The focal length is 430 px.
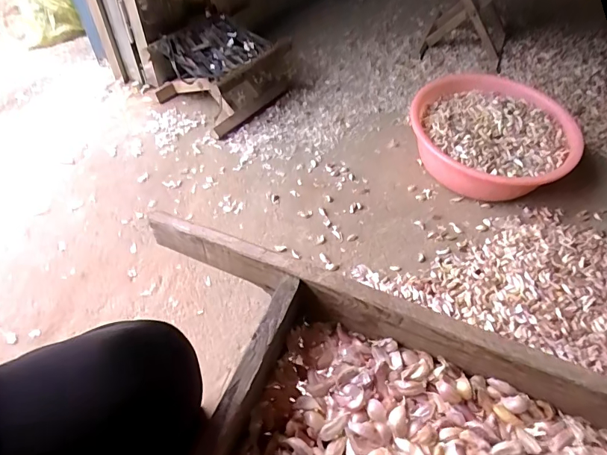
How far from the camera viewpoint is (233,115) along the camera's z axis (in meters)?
1.036

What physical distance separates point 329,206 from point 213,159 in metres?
0.301

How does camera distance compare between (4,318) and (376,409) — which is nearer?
(376,409)

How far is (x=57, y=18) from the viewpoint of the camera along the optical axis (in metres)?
1.322

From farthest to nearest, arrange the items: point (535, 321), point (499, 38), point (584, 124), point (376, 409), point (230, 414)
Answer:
point (499, 38)
point (584, 124)
point (535, 321)
point (376, 409)
point (230, 414)

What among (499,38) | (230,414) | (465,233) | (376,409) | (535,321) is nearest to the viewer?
(230,414)

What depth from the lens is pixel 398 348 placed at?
15.68 inches

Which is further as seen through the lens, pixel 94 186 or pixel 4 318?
pixel 94 186

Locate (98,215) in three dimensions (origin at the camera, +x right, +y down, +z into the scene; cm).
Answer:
(-43.4, -2.5, 90.2)

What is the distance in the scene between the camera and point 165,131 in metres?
1.047

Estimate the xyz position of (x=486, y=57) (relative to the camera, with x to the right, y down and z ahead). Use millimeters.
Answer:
(588, -549, 1374)

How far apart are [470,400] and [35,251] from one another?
833 millimetres

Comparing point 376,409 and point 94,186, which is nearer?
point 376,409

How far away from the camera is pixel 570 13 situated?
1472mm

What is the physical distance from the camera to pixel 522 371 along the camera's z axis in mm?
357

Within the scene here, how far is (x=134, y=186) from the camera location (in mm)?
947

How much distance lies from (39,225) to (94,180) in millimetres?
142

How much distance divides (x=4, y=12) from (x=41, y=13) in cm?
29.5

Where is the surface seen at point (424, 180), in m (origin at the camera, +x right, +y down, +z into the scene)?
(0.286, -0.112, 1.012)

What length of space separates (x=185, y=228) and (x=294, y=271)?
0.379ft

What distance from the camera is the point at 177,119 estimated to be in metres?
1.025

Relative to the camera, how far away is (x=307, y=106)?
104.7cm

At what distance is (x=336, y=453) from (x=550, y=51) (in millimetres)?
1489
